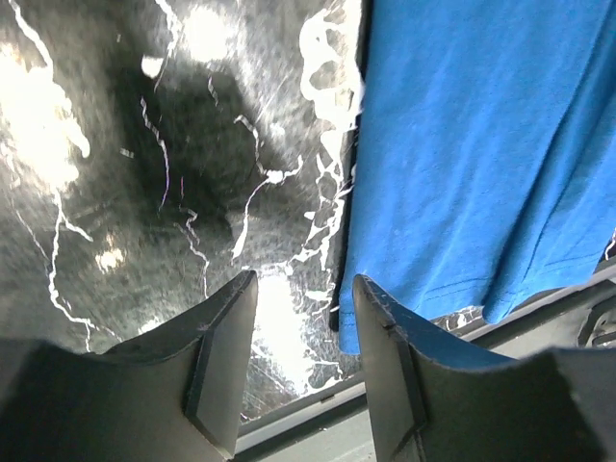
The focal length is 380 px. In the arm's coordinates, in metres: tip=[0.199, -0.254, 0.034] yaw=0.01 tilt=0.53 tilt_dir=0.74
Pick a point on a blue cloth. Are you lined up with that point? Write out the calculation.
Blue cloth: pixel (484, 194)
Going straight down, the gripper lands at: (282, 250)
Gap right in the image ≈ 0.108 m
Gap up in the image ≈ 0.013 m
Image right, in the arm's axes = (cos(yaw), sin(yaw)) = (cos(0.01), sin(0.01)) = (1.000, 0.010)
Image up, in the arm's axes = (-sin(yaw), cos(yaw)) = (-0.010, 1.000)
Move = gap right * image right + gap up * image up = 0.108 * (1.000, 0.010) + 0.013 * (-0.010, 1.000) = (0.108, 0.014) m
Goal = tip + move = (0.199, -0.254) + (0.108, 0.014) = (0.307, -0.240) m
Distance to move = sqrt(0.108^2 + 0.014^2) = 0.109 m
Lined up (within 0.02 m)? 0.109 >= 0.02, so no
